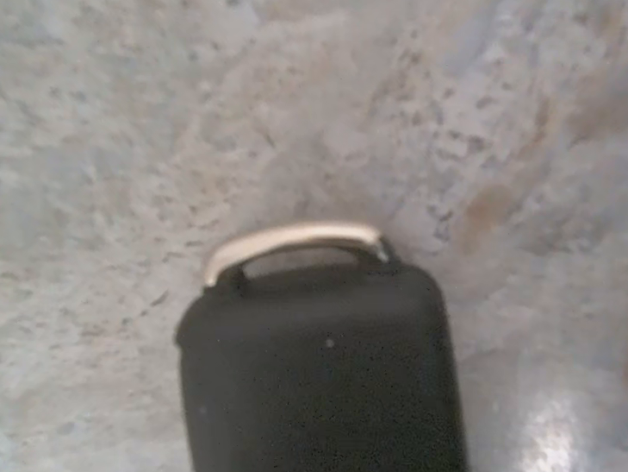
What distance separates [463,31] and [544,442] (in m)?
0.052

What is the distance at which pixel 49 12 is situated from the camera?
0.069m

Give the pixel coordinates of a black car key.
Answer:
(328, 449)

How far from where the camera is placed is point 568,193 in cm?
6.7

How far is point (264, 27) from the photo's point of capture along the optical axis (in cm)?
6.7

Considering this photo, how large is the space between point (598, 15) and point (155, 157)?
0.173 feet

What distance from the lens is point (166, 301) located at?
78 millimetres

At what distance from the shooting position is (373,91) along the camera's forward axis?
0.067 metres

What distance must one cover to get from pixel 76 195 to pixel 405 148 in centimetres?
4.1

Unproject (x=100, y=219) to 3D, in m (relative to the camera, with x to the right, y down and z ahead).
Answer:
(-0.026, -0.002, 0.076)

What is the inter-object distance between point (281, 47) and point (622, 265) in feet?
0.158

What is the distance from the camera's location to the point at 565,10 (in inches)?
2.44

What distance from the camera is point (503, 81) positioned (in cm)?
6.5

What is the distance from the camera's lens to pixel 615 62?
2.46 inches

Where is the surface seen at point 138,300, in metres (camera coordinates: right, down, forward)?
(-0.023, 0.008, 0.078)
